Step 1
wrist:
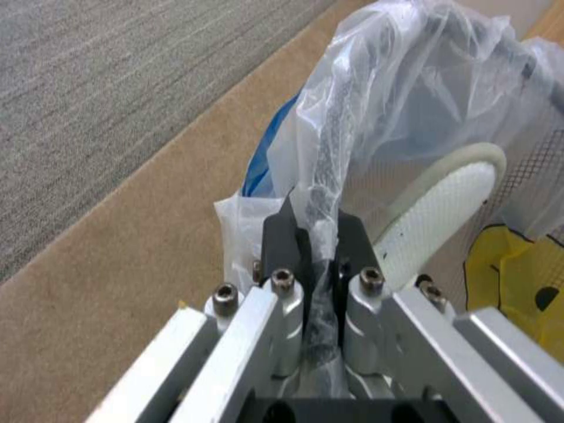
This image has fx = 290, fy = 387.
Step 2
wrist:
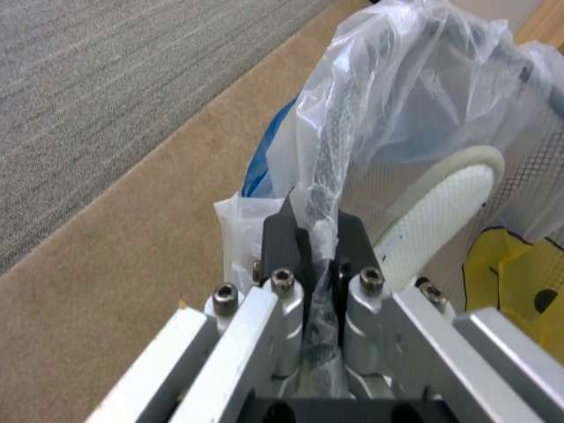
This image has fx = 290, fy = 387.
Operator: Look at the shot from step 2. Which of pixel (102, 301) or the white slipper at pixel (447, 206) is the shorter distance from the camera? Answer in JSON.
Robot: {"estimate": "white slipper at pixel (447, 206)"}
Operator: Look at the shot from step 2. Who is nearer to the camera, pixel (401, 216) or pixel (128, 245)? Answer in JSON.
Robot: {"estimate": "pixel (401, 216)"}
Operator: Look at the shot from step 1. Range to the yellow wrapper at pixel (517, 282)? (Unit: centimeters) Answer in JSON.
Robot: {"estimate_cm": 20.2}
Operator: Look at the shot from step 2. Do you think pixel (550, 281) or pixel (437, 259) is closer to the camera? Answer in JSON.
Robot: {"estimate": "pixel (550, 281)"}
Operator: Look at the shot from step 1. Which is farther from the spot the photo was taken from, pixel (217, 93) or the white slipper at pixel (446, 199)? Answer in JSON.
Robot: {"estimate": "pixel (217, 93)"}
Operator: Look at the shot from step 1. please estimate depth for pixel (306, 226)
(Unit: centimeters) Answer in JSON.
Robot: {"estimate_cm": 12.0}
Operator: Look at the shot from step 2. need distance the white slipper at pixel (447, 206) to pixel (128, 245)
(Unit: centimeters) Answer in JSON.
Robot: {"estimate_cm": 48.2}
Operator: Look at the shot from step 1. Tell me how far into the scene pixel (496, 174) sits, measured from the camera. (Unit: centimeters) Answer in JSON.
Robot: {"estimate_cm": 18.8}
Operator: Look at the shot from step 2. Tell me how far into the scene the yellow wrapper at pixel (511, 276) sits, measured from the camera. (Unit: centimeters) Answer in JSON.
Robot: {"estimate_cm": 20.6}
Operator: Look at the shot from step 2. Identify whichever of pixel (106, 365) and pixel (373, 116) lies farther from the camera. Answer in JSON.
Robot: {"estimate": "pixel (106, 365)"}
